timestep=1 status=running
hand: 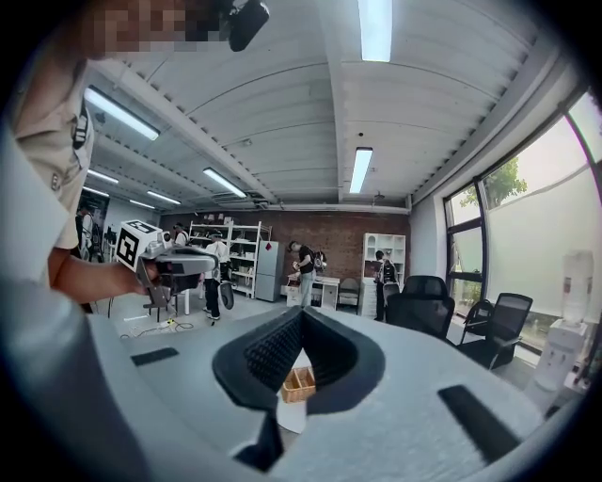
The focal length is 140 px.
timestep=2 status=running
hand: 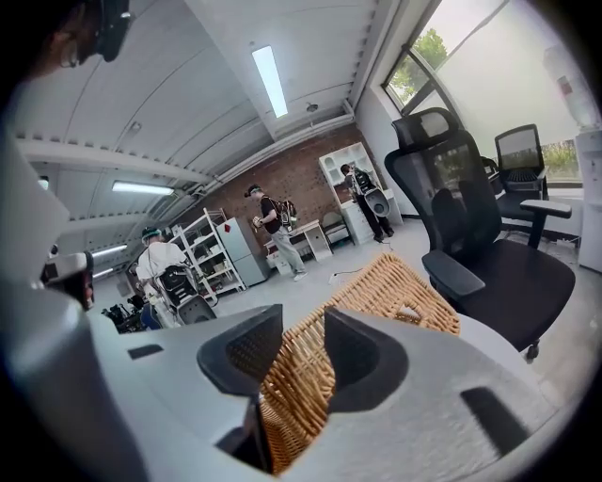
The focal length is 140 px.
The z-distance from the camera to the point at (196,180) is 267 cm.
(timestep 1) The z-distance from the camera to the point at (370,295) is 273 cm.
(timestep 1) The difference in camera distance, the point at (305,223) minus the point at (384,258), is 137 cm.
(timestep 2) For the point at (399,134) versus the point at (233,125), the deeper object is the point at (233,125).
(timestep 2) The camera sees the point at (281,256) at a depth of 277 cm.
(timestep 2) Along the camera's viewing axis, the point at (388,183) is 281 cm out.
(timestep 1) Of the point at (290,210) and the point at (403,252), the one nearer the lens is the point at (403,252).
